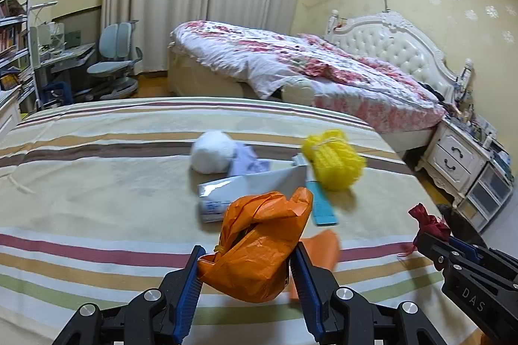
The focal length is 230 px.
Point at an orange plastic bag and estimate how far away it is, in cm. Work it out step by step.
Pixel: (262, 229)
Edges: (233, 297), (269, 193)
Size in the image = √((269 - 233)² + (297 - 193)²) = 110 px
Physical size ≈ 5.2 cm
Depth = focal length · physical size / size in the image = 230 · 5.2 / 110 = 10.9 cm
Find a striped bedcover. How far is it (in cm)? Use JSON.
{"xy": [81, 208], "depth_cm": 17.1}
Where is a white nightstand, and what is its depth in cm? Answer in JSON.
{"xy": [440, 160], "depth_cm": 136.0}
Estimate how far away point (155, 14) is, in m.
1.80
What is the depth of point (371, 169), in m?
0.28
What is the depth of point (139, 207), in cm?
18.4
